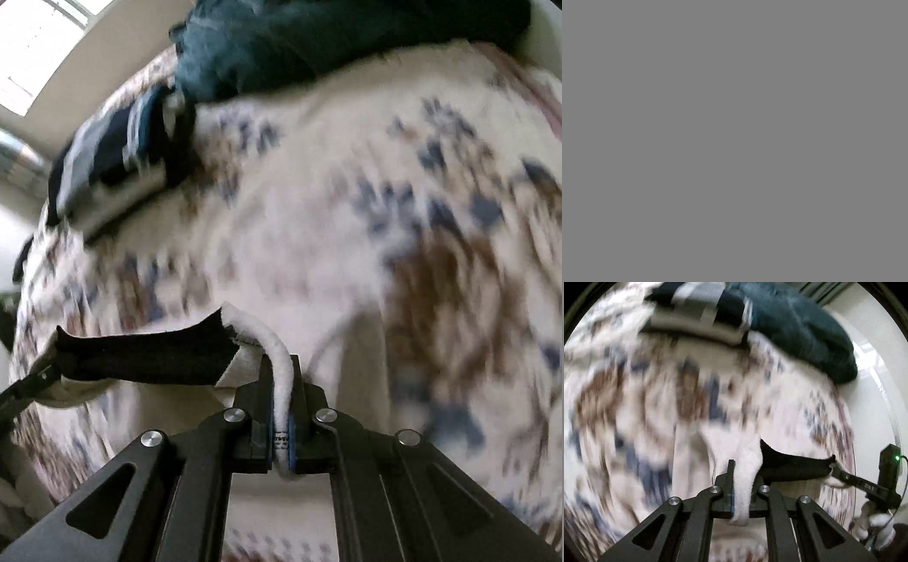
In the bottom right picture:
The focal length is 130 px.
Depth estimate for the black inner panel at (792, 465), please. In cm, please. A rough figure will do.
16 cm
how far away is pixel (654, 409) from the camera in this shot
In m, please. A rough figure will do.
0.19 m
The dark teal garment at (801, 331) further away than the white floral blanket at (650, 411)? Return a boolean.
true
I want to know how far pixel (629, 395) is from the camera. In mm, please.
167 mm
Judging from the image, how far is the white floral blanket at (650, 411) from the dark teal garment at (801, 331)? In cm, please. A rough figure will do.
56 cm
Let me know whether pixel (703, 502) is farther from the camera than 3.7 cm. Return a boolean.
true
